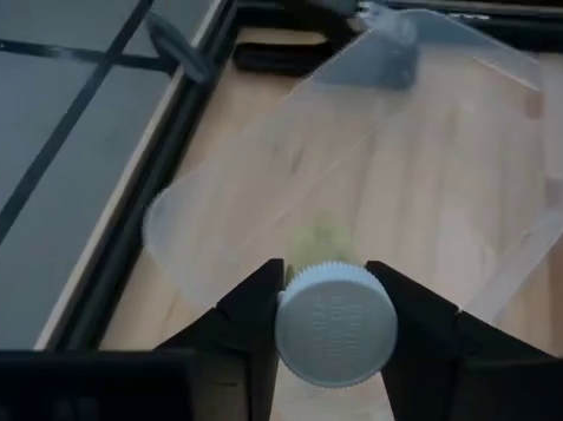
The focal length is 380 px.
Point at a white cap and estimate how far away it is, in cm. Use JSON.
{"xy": [336, 321], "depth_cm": 7.5}
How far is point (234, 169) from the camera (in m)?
0.25
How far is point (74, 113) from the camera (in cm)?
132.3
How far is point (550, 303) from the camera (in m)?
0.20
